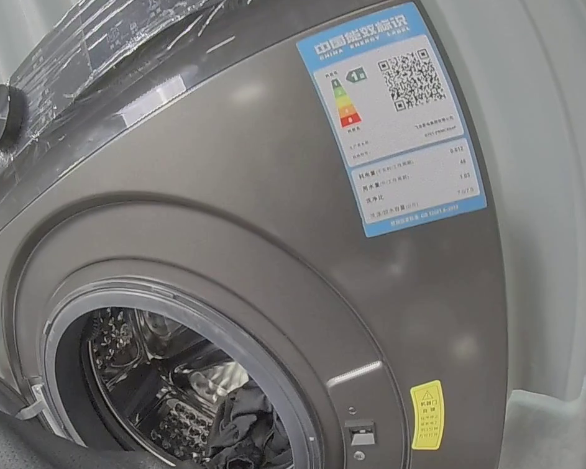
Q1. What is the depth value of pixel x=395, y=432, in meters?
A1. I'd say 0.204 meters.

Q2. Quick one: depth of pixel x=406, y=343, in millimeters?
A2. That's 192 millimeters.

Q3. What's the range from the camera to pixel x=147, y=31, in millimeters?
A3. Estimated at 177 millimeters.

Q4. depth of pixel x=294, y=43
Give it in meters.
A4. Around 0.175 meters.

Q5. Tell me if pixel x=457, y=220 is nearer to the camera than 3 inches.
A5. no

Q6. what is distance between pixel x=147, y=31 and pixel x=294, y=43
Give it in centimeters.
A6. Close to 8.8 centimeters.

